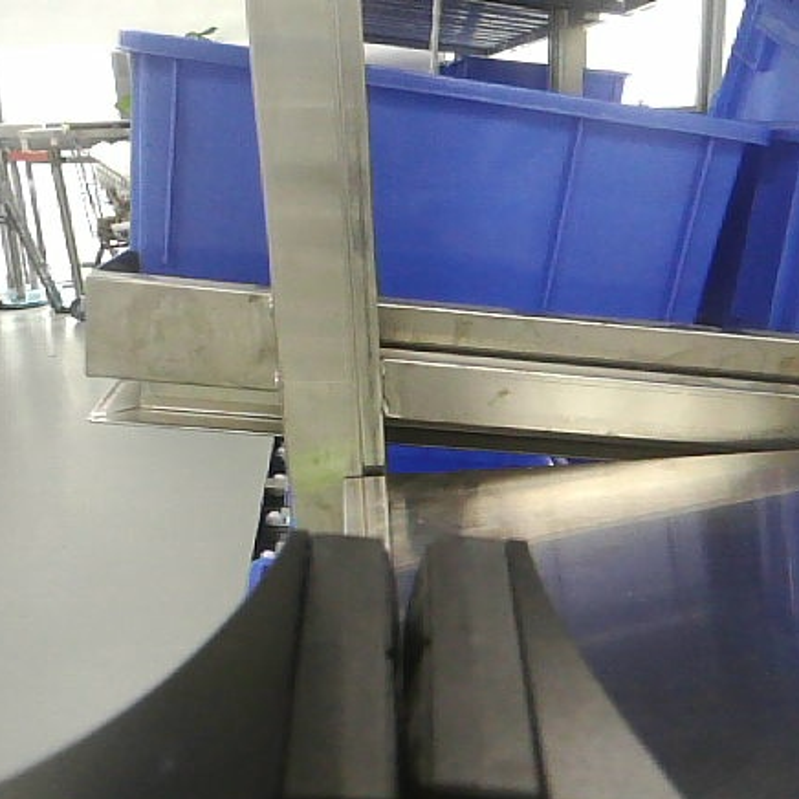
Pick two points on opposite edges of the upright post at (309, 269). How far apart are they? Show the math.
Physical size ≈ 6.1 cm
Edges: (270, 271), (374, 266)
Apparent size = sqrt((374 - 270)^2 + (271 - 266)^2) = 104 px
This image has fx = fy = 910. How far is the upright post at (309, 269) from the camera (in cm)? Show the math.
Depth = focal length * physical size / apparent size = 910 * 6.1 / 104 = 53.4 cm
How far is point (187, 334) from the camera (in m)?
0.591
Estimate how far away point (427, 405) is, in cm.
56.7
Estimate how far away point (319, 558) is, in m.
0.106
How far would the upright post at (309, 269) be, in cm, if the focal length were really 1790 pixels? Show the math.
Depth = focal length * physical size / apparent size = 1790 * 6.1 / 104 = 105.0 cm
